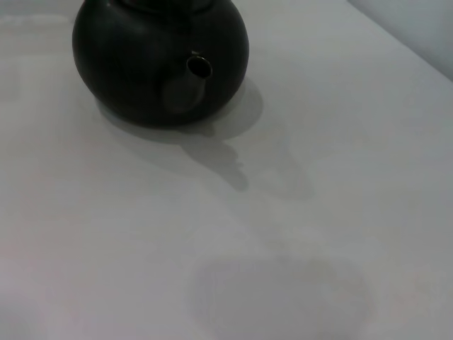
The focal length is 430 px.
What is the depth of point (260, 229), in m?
0.271
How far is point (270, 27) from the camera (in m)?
0.479
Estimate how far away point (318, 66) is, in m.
0.427
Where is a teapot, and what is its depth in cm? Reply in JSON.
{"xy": [163, 63], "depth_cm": 27.4}
